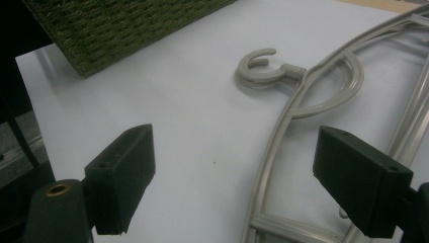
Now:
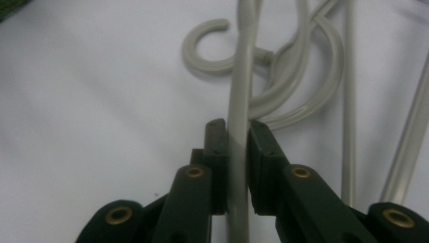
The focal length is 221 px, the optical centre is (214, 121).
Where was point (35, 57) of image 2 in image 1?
[137, 78]
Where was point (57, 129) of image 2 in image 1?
[146, 118]
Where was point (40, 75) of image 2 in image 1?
[139, 88]
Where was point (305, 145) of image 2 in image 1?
hidden
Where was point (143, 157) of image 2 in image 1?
[207, 137]
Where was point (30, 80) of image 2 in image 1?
[132, 90]
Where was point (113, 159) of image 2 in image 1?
[185, 137]
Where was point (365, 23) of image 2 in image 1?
[378, 63]
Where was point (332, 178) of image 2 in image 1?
hidden
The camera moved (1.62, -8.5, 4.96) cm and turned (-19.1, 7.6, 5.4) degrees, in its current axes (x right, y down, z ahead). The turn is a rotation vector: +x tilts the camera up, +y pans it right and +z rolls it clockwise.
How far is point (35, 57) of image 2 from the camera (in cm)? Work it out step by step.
Match in image 1: (137, 78)
Lens distortion: small
Corrected for the turn = (137, 78) rotated by (19.1, -7.6, -5.4) degrees = (80, -2)
Parallax in y = -2 - 57 = -59 px
Pixels from centre = -2 - 121 = -123 px
Depth = (focal length · move down - pixels from centre · move ahead) / parallax = (221 · (-8.5) - (-123) · 4.96) / (-59) = (-1878.5 - (-610.08)) / (-59) = -1268.42 / (-59) = 21.5 cm
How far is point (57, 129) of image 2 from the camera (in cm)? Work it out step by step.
Match in image 1: (146, 118)
Lens distortion: small
Corrected for the turn = (146, 118) rotated by (19.1, -7.6, -5.4) degrees = (103, 48)
Parallax in y = 48 - 129 = -81 px
Pixels from centre = 48 - 121 = -73 px
Depth = (focal length · move down - pixels from centre · move ahead) / parallax = (221 · (-8.5) - (-73) · 4.96) / (-81) = (-1878.5 - (-362.08)) / (-81) = -1516.42 / (-81) = 18.7 cm
